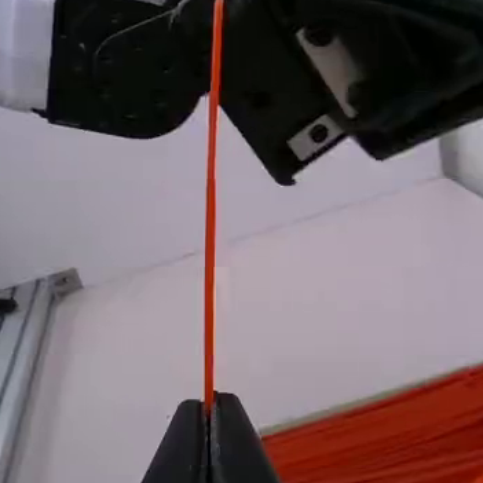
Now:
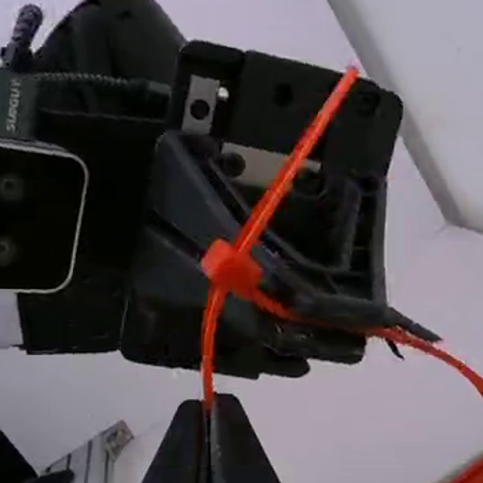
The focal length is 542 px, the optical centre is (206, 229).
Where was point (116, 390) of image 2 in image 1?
[76, 238]
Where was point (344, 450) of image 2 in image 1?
[286, 350]
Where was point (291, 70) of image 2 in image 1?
moved
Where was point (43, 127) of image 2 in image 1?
out of view
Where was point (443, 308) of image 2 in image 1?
[415, 250]
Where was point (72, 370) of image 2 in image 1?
[38, 207]
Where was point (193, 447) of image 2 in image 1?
on the gripper
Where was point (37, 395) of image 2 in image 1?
out of view
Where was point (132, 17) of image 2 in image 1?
moved
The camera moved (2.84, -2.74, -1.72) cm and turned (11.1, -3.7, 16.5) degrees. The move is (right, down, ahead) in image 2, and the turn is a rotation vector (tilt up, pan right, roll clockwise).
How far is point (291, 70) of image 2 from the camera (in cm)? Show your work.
Same point in image 1: it moved, so can't triangulate
Estimated depth ~ 15.9 cm
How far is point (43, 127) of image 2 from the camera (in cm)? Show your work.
Same point in image 1: out of view, so can't triangulate
Estimated depth ~ 16.1 cm
